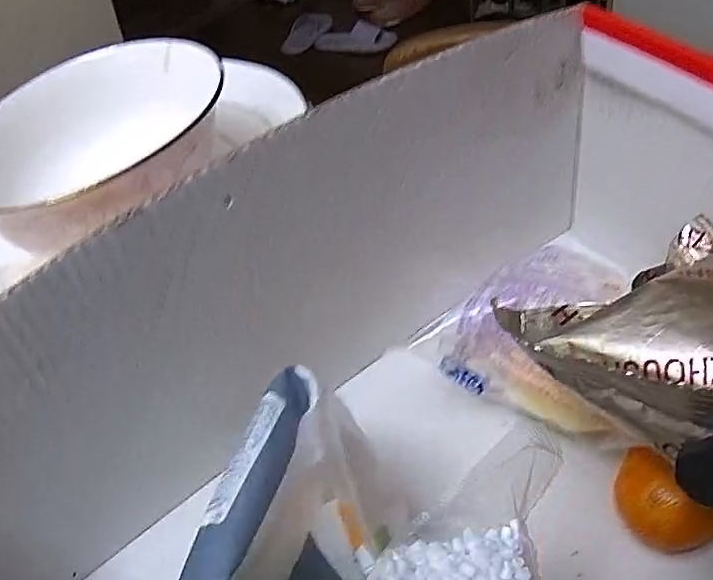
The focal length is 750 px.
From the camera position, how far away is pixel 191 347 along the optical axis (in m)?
0.218

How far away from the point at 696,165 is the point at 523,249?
0.276 ft

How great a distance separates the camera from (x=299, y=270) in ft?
0.757

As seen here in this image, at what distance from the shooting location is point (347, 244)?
239 mm

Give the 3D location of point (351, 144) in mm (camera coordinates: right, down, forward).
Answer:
(-2, -43, 220)

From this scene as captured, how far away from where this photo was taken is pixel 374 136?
0.735ft

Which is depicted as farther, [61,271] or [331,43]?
[331,43]

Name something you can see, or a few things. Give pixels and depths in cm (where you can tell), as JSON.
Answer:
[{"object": "blue-grey pouch", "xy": [234, 513], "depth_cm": 14.3}, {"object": "orange", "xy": [664, 508]}, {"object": "purple-printed packet", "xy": [514, 313], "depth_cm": 17.1}, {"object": "white cardboard box", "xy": [224, 293], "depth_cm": 21.6}]

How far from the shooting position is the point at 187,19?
248.1cm

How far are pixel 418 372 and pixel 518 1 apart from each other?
76.47 inches

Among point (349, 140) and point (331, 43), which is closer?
point (349, 140)

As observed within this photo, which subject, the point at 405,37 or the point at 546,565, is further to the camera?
the point at 405,37

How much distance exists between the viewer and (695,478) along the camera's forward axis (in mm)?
146

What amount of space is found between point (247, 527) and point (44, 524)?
0.100 metres

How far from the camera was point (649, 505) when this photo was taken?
199mm

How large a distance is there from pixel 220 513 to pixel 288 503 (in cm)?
1.6

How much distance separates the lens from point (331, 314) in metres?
0.250

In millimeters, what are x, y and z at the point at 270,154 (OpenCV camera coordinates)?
(-24, -38, 204)
